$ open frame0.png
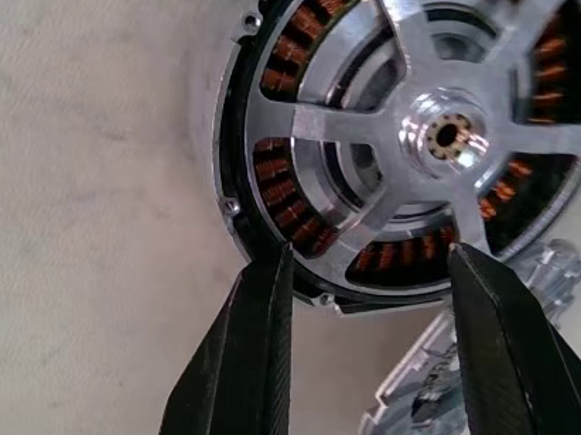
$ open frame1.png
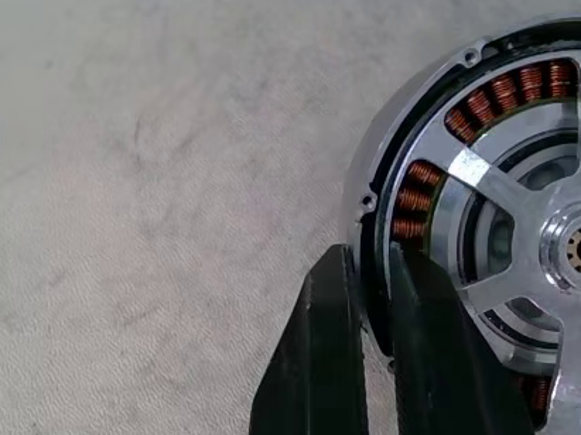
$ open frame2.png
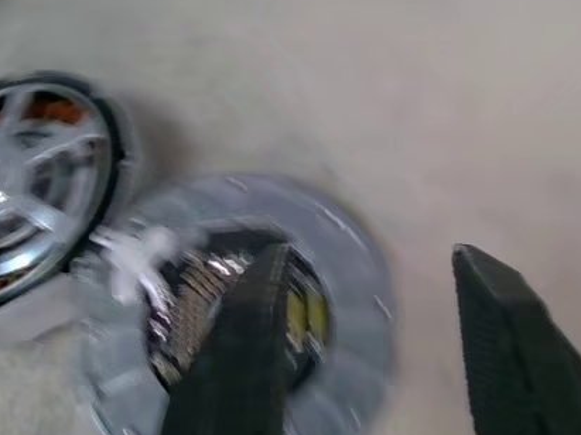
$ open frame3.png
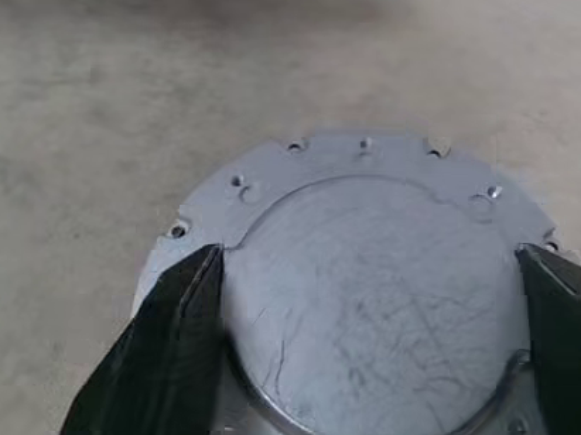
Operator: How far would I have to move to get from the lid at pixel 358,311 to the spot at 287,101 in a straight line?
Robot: Approximately 85 mm
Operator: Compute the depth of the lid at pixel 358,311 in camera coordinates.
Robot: Approximately 100 mm
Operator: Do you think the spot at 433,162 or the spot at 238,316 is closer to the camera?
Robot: The spot at 238,316
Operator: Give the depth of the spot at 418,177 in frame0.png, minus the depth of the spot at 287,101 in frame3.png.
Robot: -60 mm
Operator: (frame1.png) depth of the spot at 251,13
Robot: Approximately 134 mm
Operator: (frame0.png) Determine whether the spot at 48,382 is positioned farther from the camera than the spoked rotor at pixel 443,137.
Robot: Yes
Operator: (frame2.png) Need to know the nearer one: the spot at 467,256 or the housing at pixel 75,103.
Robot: The spot at 467,256
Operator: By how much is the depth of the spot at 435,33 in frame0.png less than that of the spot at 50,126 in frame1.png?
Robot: 27 mm
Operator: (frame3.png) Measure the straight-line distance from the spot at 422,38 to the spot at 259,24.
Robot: Approximately 56 mm
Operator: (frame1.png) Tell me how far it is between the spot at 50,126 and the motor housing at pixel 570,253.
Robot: Approximately 110 mm
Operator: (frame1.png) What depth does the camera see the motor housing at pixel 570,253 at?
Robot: Approximately 90 mm
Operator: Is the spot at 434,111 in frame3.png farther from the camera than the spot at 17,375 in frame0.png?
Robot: Yes
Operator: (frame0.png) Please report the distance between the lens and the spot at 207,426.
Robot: Approximately 64 mm
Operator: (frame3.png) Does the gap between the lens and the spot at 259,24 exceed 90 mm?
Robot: Yes
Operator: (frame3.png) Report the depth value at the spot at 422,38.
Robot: Approximately 188 mm
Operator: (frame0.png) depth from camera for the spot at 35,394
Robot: Approximately 132 mm
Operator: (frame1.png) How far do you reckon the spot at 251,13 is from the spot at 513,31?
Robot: Approximately 65 mm
